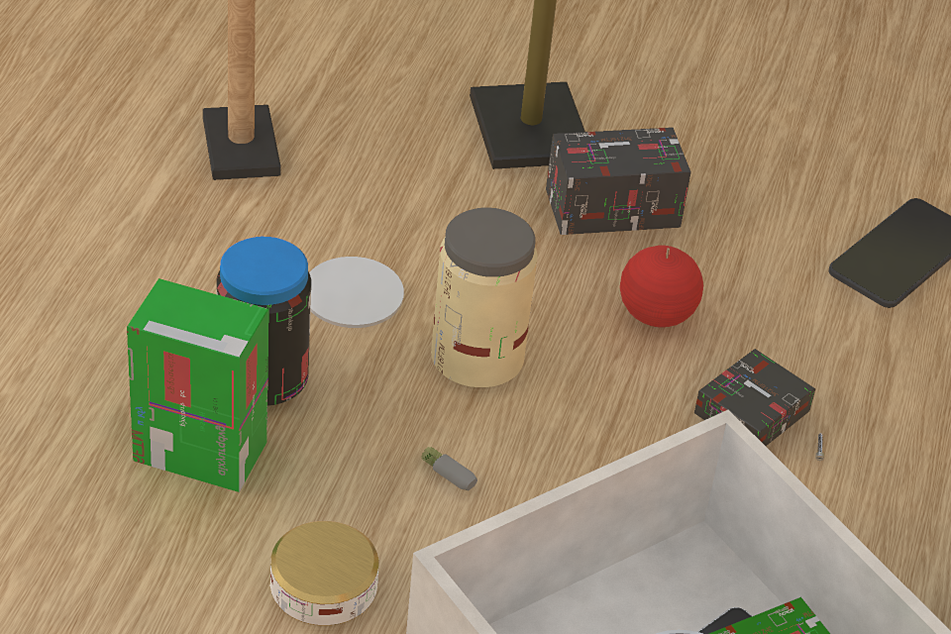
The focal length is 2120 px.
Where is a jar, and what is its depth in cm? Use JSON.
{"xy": [483, 297], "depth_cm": 178.5}
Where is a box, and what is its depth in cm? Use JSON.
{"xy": [757, 396], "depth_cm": 184.1}
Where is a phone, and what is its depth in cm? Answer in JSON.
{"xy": [897, 254], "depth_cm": 203.0}
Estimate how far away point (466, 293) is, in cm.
178.7
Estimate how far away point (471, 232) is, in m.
1.793
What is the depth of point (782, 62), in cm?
226.0
